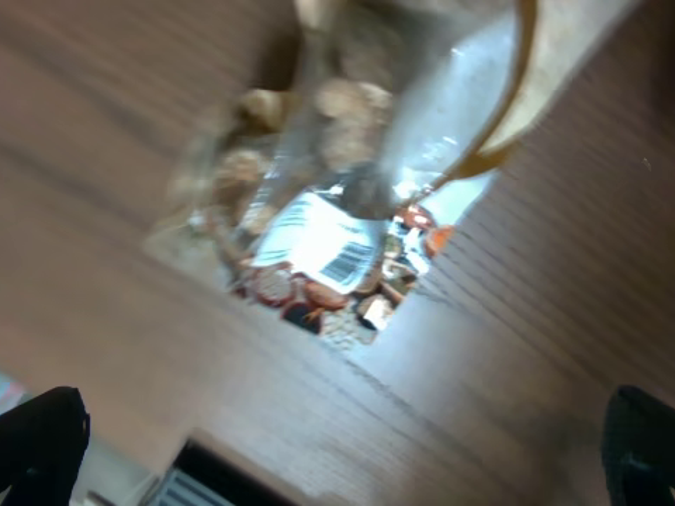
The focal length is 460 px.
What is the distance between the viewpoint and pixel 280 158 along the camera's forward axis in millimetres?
145

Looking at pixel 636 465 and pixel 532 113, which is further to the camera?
pixel 532 113

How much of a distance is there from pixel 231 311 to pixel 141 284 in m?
0.057

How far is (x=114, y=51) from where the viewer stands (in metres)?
0.198

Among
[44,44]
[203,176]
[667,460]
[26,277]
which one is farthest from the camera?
[26,277]

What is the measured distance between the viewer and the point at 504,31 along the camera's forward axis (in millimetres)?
149

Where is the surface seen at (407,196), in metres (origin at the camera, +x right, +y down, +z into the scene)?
(0.027, -0.022, 0.180)

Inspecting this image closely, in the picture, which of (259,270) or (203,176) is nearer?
(203,176)

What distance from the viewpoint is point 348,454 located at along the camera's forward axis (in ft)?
0.917

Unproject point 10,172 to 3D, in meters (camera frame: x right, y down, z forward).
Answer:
(-0.185, -0.046, 0.244)

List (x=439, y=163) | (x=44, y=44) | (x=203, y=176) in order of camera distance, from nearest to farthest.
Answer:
(x=203, y=176) → (x=439, y=163) → (x=44, y=44)

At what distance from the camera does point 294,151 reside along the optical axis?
146 millimetres

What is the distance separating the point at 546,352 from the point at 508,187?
82 mm

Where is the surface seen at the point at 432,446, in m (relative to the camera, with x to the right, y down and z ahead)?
(0.053, 0.109, 0.259)

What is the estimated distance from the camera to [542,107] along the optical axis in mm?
163

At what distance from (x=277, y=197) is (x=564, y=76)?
10.5 centimetres

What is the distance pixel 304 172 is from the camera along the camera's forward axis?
15.2 centimetres

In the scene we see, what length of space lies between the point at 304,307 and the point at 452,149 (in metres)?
0.091

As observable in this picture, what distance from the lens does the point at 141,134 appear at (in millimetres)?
214

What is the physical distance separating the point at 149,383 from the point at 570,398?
0.811ft

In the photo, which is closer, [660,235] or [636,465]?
[636,465]

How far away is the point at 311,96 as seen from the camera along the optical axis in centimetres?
14.0

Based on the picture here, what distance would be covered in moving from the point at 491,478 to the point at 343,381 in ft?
0.325
